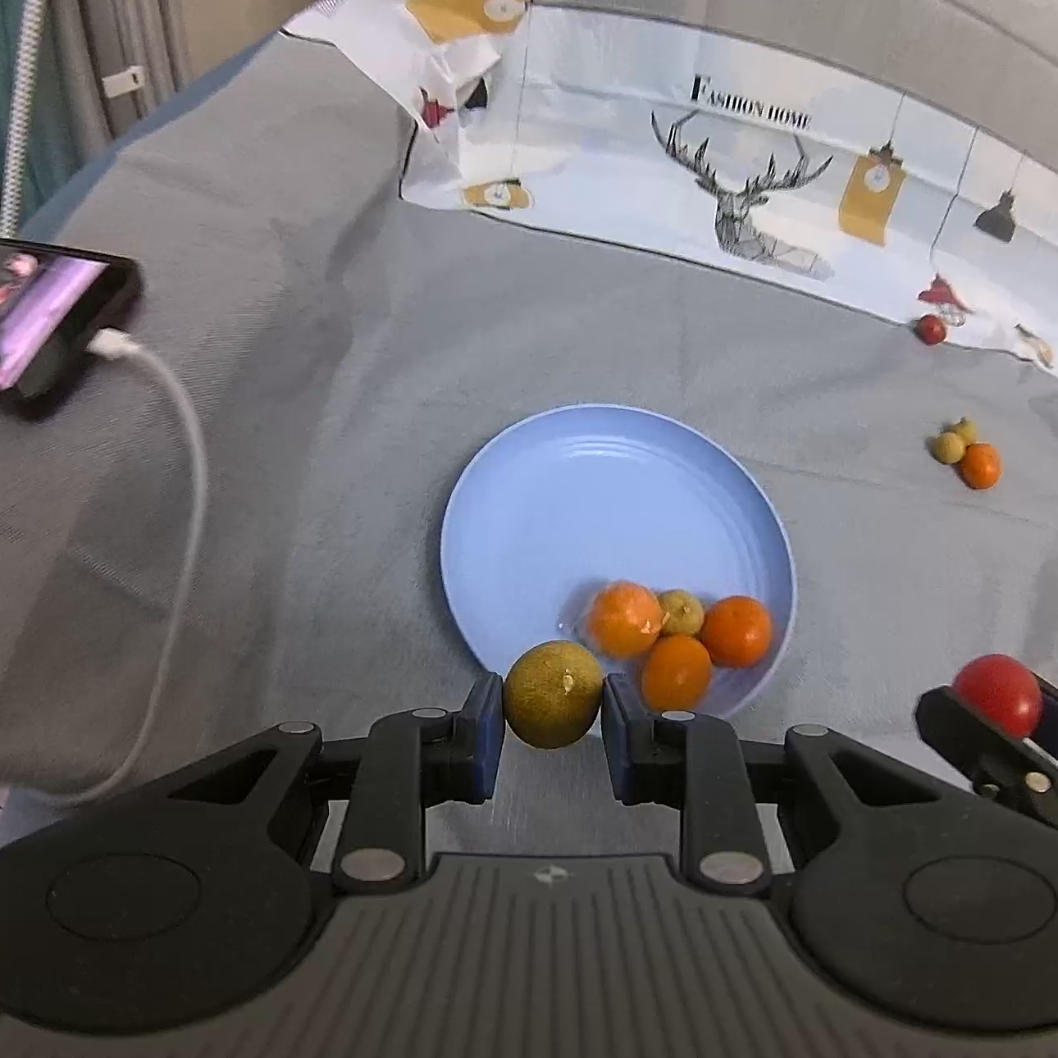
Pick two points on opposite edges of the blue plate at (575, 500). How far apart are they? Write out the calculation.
True span ≈ 19.6 cm
Opposite edges: (445, 517), (795, 585)
Span in pixels = √((795 - 445)² + (585 - 517)²) = 357 px
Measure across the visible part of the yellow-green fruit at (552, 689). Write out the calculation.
True span ≈ 2.5 cm
Opposite edges: (552, 641), (552, 748)
Span in pixels = 748 - 641 = 107 px
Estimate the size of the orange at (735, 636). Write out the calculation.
True span ≈ 3.6 cm
Opposite edges: (735, 596), (735, 666)
Span in pixels = 666 - 596 = 70 px
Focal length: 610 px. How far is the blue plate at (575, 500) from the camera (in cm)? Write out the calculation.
Distance from the camera = focal length · true span / span in pixels = 610 · 19.6 / 357 = 33.5 cm
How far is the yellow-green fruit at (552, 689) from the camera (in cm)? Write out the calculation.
Distance from the camera = focal length · true span / span in pixels = 610 · 2.5 / 107 = 14.3 cm
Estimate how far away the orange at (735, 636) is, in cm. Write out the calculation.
Distance from the camera = focal length · true span / span in pixels = 610 · 3.6 / 70 = 31.4 cm
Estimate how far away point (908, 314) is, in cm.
50.5
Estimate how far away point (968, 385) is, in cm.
47.2
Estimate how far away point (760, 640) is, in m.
0.302
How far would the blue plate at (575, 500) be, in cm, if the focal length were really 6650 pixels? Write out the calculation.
Distance from the camera = focal length · true span / span in pixels = 6650 · 19.6 / 357 = 365.1 cm
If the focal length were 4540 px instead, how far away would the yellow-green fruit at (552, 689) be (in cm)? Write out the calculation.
Distance from the camera = focal length · true span / span in pixels = 4540 · 2.5 / 107 = 106.1 cm
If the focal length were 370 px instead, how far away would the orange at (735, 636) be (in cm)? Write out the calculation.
Distance from the camera = focal length · true span / span in pixels = 370 · 3.6 / 70 = 19.0 cm
